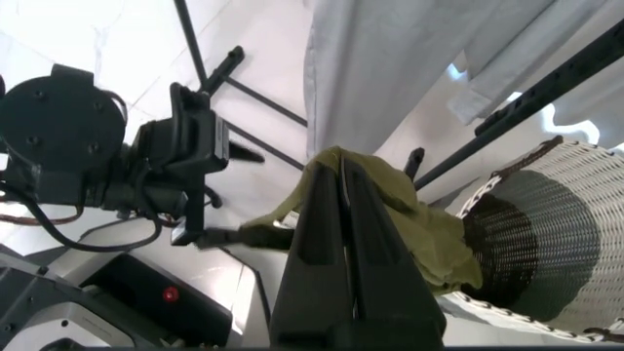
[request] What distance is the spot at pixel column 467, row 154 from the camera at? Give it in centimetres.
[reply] 65cm.
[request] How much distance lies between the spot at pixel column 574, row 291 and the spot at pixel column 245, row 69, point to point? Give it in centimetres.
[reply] 109cm.
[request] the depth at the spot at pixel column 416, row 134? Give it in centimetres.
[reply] 110cm.
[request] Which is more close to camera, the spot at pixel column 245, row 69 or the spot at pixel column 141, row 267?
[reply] The spot at pixel column 141, row 267.
